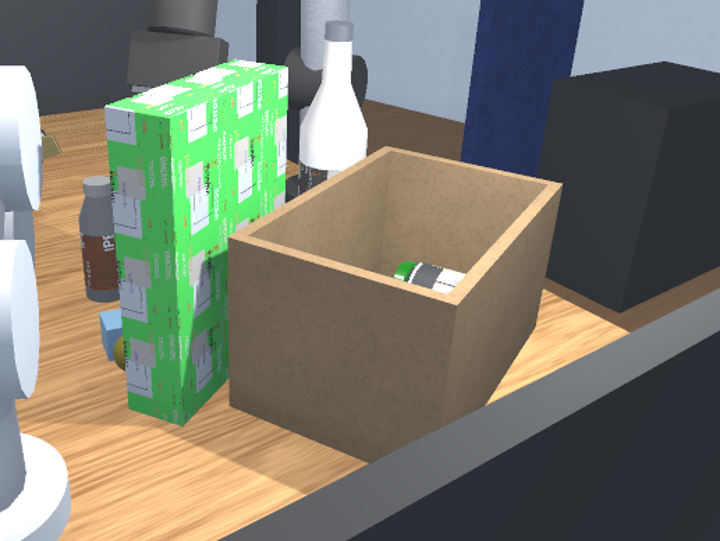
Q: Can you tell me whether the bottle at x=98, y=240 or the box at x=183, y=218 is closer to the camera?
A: box
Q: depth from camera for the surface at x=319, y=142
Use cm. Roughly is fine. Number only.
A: 83
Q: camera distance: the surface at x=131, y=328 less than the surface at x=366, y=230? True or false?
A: True.
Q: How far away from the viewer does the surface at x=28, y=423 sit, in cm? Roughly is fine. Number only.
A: 66
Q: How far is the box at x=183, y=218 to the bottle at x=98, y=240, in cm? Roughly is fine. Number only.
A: 26
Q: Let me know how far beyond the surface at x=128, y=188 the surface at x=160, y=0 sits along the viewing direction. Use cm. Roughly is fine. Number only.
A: 15
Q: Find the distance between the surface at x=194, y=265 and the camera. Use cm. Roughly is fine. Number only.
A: 63
